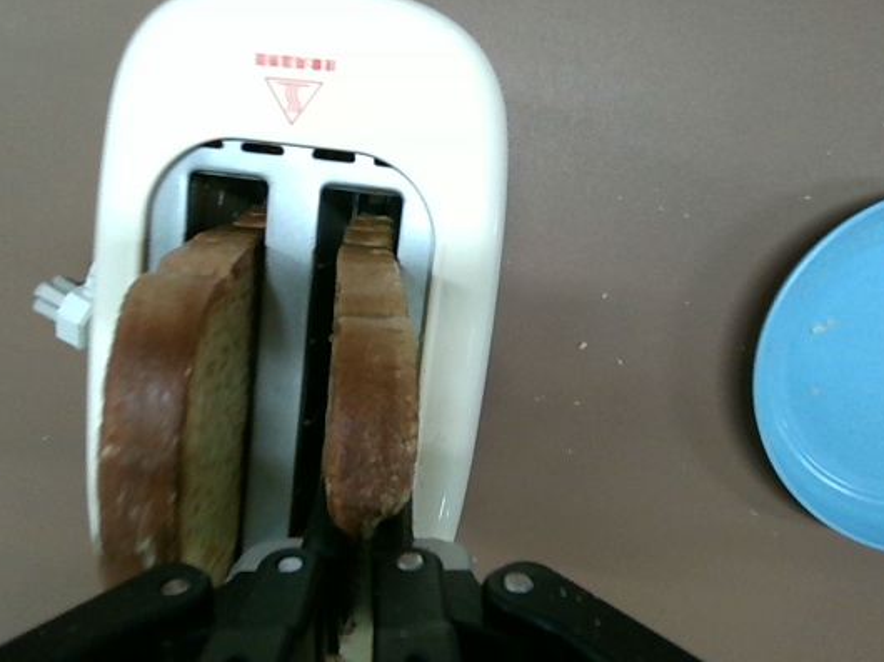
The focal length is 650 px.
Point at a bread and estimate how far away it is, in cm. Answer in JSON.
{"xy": [372, 411], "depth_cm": 12.6}
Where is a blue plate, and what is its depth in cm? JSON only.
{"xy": [843, 386], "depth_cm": 34.4}
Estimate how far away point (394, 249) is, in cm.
20.0
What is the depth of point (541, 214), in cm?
34.9
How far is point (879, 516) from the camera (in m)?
0.350
